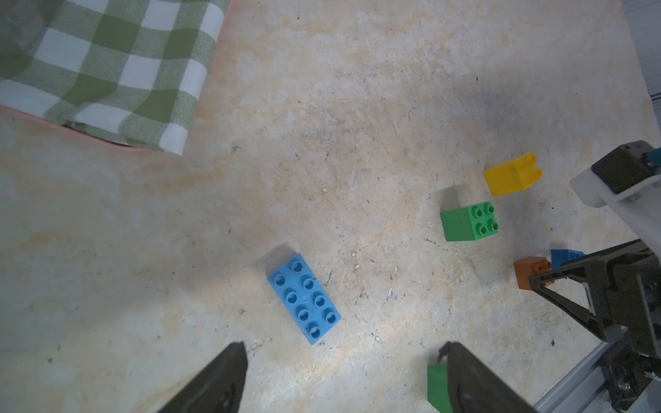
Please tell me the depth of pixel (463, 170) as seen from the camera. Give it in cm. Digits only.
27.3

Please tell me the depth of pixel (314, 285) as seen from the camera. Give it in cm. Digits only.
18.4

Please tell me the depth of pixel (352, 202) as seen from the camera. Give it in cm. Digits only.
22.4

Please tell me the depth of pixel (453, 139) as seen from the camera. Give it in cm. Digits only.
27.3

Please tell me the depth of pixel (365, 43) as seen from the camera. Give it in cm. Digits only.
24.7

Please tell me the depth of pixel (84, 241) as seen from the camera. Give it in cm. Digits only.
15.8

